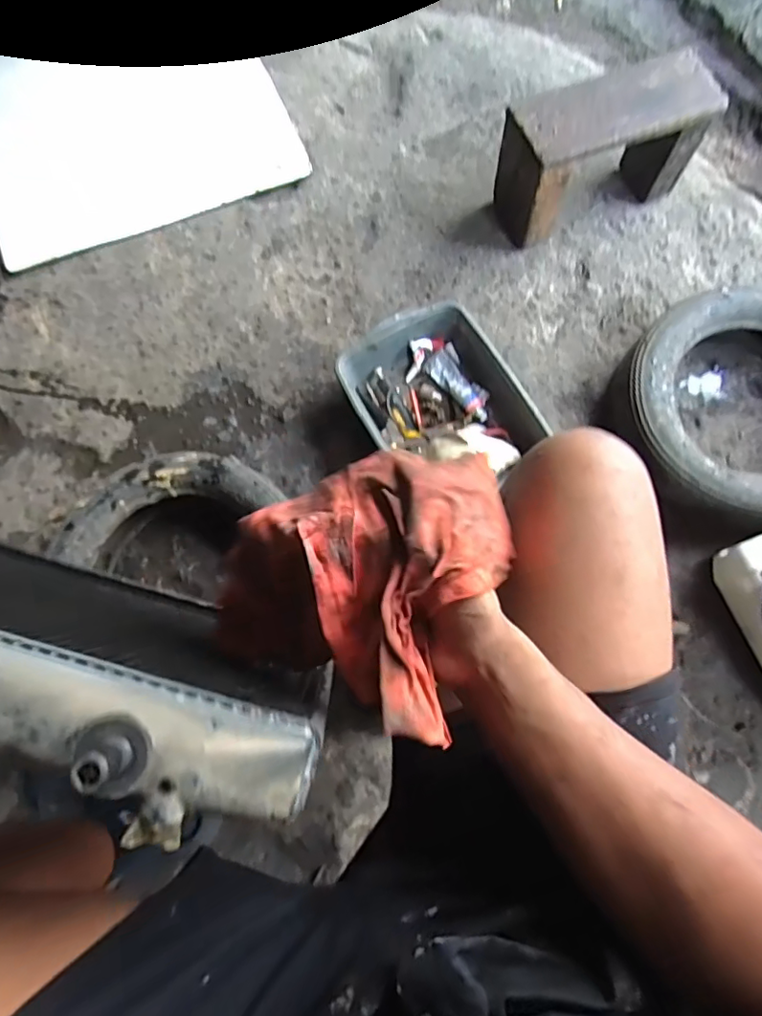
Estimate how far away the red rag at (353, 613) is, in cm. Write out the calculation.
Endpoints: (482, 454), (387, 731)
True span ≈ 20.1 cm
Span in the image = √((482 − 387)² + (731 − 454)²) = 293 px
Focal length ≈ 560 px
Distance from the camera = focal length × true span ÷ span in the image = 560 × 20.1 ÷ 293 = 38.4 cm
